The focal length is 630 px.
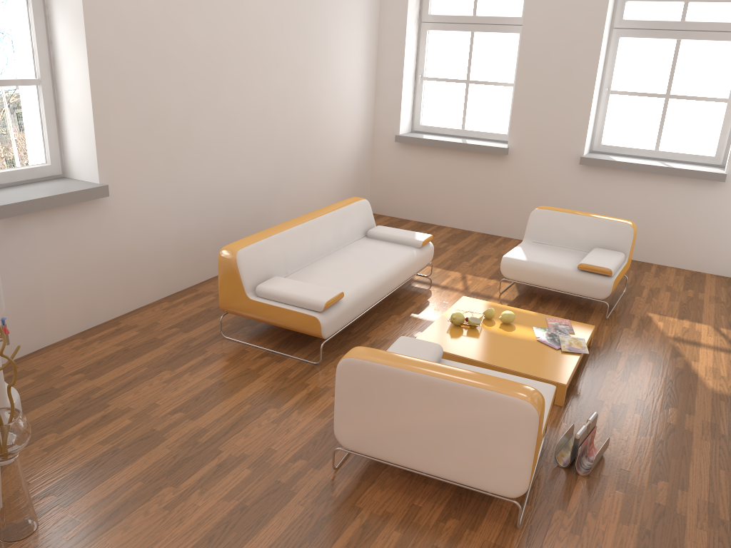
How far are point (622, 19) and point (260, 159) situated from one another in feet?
12.7

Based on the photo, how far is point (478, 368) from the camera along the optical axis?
11.2 ft

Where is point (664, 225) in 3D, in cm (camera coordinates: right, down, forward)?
(301, -48, 637)

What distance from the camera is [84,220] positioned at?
4222 millimetres

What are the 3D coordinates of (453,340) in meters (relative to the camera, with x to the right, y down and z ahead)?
(0.58, 0.44, 4.20)

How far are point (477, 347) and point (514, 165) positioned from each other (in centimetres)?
338

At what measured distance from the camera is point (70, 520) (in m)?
2.69

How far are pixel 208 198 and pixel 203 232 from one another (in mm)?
294

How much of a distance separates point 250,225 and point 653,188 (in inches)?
157

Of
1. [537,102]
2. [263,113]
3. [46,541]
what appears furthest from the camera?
[537,102]

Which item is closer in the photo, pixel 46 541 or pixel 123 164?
pixel 46 541

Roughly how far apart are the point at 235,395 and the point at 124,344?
103 cm

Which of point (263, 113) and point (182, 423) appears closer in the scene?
point (182, 423)

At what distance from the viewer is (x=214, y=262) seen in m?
5.49

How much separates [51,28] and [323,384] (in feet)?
9.41

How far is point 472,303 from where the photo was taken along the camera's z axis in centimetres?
482

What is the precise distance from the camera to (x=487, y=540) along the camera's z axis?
2696 mm

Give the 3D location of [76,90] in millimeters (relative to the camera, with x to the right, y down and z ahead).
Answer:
(-1886, -1198, 4125)

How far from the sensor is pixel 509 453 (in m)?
2.63

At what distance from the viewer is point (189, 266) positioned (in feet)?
17.1

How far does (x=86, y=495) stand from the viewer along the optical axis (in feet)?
9.30

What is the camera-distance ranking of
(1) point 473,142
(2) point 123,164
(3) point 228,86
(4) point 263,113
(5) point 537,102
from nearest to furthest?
(2) point 123,164
(3) point 228,86
(4) point 263,113
(5) point 537,102
(1) point 473,142

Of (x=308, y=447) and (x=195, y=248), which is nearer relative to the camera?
(x=308, y=447)
